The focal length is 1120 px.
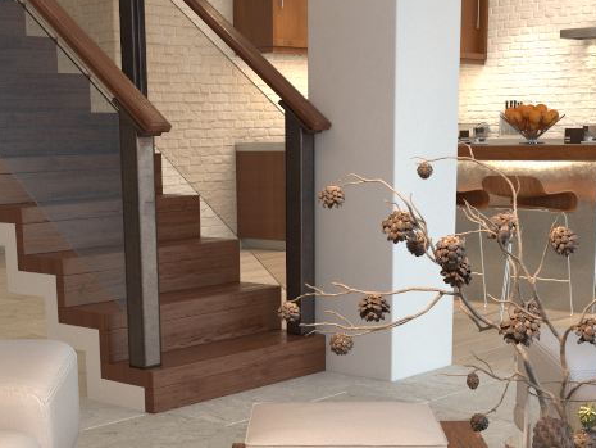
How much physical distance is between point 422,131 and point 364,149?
0.25m

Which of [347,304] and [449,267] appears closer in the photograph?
[449,267]

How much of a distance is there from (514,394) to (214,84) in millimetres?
1886

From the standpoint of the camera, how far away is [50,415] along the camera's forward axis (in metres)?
2.38

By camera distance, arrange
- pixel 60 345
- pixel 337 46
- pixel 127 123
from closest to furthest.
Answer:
pixel 60 345
pixel 127 123
pixel 337 46

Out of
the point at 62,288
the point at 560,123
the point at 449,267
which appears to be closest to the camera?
the point at 449,267

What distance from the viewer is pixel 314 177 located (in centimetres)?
477

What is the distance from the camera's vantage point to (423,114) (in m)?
4.64

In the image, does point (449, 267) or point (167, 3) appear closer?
point (449, 267)

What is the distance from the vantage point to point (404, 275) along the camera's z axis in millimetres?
4600

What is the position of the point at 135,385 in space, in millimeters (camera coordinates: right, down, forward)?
(-606, 597, 4104)

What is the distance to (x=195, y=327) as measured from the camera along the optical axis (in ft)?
14.9

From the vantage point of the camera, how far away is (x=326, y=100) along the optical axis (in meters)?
4.72

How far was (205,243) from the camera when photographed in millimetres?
4924

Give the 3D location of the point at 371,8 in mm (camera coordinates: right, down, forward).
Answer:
(279, -821, 4543)

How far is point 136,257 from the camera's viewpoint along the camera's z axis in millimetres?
4058

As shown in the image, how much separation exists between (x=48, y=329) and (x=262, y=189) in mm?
1117

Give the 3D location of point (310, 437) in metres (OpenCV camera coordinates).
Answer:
(0.03, 0.42, 2.20)

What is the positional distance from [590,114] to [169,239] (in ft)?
24.0

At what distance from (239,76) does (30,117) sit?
3.12 feet

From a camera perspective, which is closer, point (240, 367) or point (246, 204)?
point (240, 367)

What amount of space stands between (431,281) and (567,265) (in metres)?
1.85

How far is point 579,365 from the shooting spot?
2.63 meters
